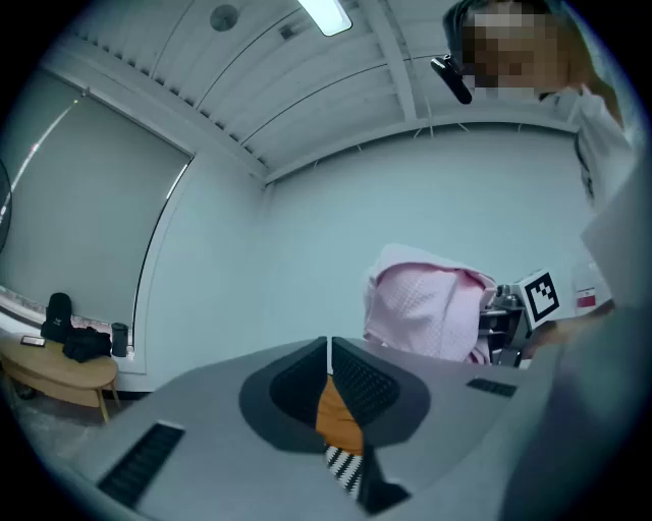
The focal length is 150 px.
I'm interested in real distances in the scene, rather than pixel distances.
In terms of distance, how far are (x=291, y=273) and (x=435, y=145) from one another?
1.760 m

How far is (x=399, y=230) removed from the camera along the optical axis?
3.357 ft

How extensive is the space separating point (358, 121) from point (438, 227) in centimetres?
128.5

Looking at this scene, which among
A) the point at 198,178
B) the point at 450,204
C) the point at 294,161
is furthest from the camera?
the point at 294,161

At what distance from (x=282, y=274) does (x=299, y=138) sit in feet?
4.959

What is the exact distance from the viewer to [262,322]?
1.394 metres

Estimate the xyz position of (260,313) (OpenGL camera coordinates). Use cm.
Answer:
(-67.4, -54.4, -143.8)

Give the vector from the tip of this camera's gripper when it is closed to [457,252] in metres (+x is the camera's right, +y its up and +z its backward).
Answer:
(0.817, 0.100, -0.688)

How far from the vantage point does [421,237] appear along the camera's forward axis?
941mm

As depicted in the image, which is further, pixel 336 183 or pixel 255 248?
pixel 255 248

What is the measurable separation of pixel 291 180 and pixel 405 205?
1411mm

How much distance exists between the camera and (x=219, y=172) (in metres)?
1.370

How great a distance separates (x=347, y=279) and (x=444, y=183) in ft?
3.420

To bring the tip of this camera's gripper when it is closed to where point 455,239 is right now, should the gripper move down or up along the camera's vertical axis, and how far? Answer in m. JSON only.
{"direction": "up", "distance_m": 0.187}

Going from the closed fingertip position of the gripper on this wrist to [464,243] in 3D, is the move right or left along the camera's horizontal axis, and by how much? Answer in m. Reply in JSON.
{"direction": "right", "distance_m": 0.863}

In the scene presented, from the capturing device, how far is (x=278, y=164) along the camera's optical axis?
5.946ft

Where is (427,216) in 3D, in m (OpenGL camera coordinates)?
(0.704, 0.310, -0.947)

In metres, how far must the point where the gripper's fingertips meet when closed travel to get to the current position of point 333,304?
1.038

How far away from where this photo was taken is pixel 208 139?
1172 millimetres

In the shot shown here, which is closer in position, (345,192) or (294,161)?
(345,192)

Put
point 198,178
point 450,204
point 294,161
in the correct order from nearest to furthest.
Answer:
point 450,204 < point 198,178 < point 294,161

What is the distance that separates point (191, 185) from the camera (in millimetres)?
1125

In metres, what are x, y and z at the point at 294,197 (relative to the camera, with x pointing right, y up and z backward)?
(-0.363, 0.709, -1.650)

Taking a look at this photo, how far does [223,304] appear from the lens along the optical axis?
1403mm

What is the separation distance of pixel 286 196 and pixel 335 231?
0.894 meters

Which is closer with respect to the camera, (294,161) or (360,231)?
(360,231)

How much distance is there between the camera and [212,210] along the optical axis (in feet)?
4.390
